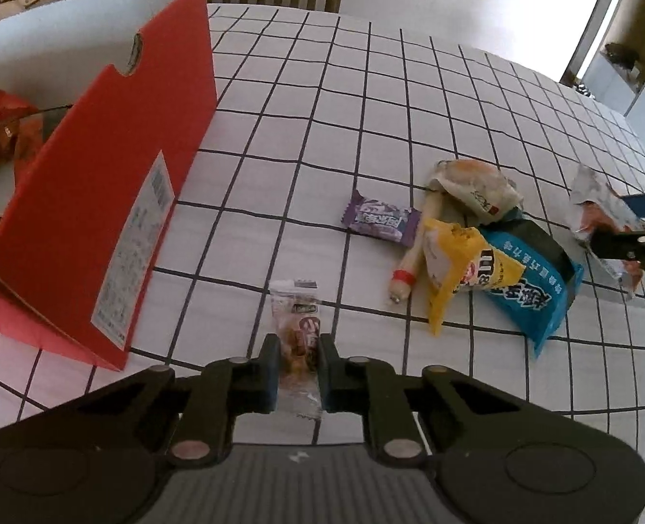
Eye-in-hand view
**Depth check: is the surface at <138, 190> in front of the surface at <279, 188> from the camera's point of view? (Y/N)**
Y

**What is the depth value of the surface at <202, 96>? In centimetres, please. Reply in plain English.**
From where the picture was taken, the surface at <202, 96> is about 20.8 cm away.

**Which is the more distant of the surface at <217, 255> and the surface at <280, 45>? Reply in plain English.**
Of the surface at <217, 255> and the surface at <280, 45>, the one with the larger depth is the surface at <280, 45>.

